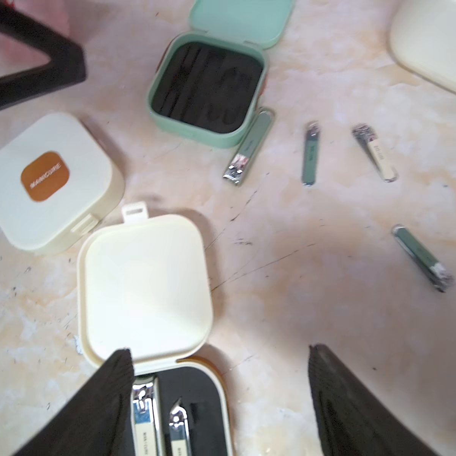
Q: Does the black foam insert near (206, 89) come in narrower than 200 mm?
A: yep
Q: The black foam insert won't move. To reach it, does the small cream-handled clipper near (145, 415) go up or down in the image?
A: up
